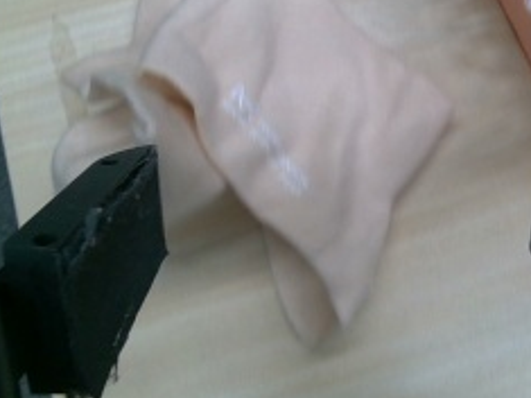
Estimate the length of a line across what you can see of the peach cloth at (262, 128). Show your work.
Actual size ≈ 12.2 cm
Edges: (131, 44), (389, 210)
Apparent size = √((389 - 131)² + (210 - 44)²) = 307 px
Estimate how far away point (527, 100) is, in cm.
19.4
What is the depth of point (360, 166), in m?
0.182
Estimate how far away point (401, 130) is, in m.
0.191
